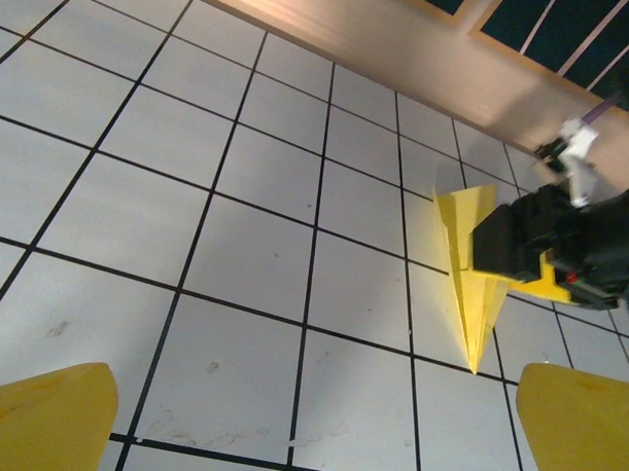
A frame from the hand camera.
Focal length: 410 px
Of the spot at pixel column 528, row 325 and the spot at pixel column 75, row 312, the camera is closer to the spot at pixel column 75, row 312.
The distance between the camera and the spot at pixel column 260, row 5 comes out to 538 millimetres.
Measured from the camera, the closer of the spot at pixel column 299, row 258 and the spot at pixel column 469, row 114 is the spot at pixel column 299, row 258.
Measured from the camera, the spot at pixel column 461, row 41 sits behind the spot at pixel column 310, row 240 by 187 millimetres.
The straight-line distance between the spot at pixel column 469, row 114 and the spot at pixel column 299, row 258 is 439 millimetres.
